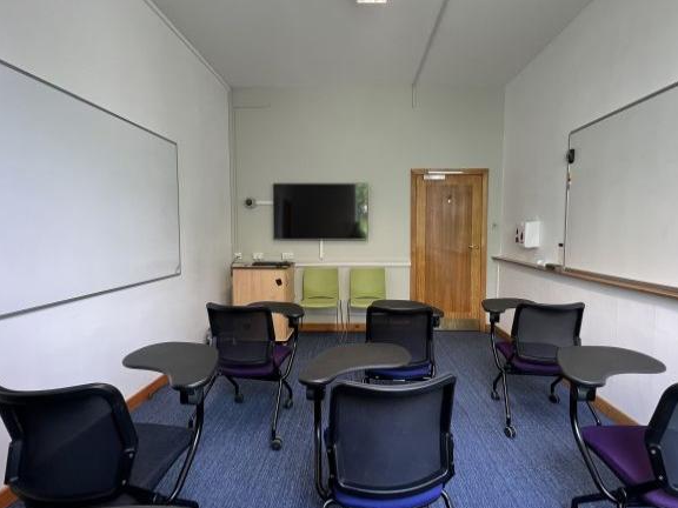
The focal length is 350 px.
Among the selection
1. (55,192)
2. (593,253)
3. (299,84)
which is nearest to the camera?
(55,192)

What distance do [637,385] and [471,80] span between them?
3701 millimetres

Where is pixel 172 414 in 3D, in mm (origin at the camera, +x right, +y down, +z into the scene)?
(-1211, 1174, 2640)

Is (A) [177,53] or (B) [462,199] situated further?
(B) [462,199]

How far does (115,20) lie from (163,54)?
0.59 meters

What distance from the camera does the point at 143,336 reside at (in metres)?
2.83

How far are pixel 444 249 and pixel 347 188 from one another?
1522 millimetres

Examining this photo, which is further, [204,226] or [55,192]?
[204,226]

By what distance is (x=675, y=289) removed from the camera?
1.98 m

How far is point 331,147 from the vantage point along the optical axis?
459 centimetres

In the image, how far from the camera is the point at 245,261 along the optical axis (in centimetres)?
473

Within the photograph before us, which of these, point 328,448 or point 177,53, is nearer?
point 328,448

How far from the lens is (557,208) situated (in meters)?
3.27

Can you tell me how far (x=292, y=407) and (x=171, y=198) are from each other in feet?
6.84

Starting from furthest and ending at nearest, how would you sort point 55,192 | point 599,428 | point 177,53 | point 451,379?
point 177,53 → point 55,192 → point 599,428 → point 451,379

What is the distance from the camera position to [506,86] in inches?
175

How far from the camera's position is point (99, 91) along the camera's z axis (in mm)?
2367

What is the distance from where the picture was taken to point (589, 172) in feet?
9.16

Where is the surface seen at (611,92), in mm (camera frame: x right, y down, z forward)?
(2047, -1214, 2548)

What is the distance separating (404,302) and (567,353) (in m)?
1.15

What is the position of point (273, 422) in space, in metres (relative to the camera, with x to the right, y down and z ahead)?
(-0.40, 1.06, 2.23)

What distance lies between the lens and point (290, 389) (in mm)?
2681

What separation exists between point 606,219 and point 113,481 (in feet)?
10.7
